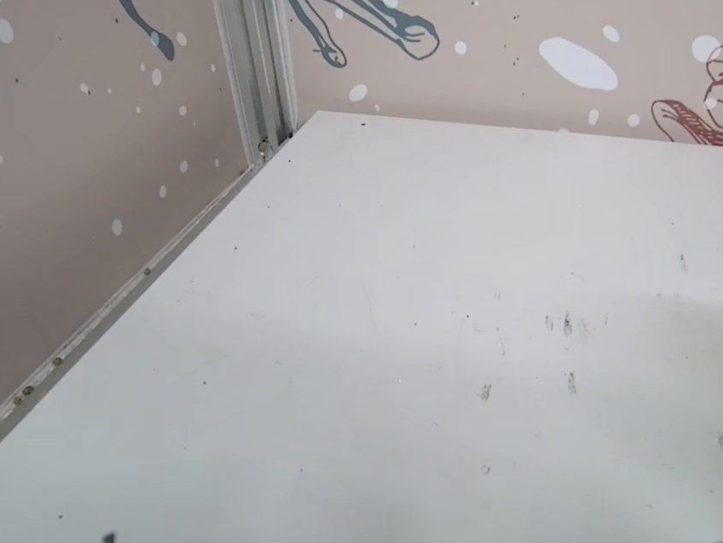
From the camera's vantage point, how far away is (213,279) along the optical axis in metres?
0.346

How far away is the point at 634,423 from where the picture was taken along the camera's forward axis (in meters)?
0.241

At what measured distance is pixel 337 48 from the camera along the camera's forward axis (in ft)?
1.636

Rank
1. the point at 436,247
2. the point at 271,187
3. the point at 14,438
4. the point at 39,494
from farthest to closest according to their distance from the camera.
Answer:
the point at 271,187, the point at 436,247, the point at 14,438, the point at 39,494

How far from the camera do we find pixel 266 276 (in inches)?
13.51

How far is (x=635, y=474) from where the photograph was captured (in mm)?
224

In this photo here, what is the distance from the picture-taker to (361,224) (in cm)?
37.6

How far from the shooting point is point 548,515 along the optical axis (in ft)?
0.708

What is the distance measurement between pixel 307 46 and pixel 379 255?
0.803 feet

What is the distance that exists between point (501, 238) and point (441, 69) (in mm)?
189

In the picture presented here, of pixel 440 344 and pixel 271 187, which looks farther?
pixel 271 187

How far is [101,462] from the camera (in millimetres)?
258

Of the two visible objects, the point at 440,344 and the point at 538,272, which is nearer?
the point at 440,344

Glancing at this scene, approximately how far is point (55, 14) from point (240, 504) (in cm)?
28.4

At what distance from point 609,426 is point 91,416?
0.231 meters

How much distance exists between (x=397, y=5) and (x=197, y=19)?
0.523 ft

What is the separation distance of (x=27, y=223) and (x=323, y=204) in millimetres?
176

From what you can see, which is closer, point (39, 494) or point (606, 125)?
point (39, 494)

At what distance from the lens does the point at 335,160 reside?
44.8 cm

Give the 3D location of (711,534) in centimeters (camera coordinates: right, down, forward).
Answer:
(12.8, 8.9, 20.3)

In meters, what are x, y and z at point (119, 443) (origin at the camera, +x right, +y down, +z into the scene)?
(-0.104, 0.069, 0.264)

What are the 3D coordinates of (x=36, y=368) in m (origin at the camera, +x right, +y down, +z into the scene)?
(-0.196, 0.054, 0.372)

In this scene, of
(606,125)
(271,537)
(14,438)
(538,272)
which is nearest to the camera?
(271,537)
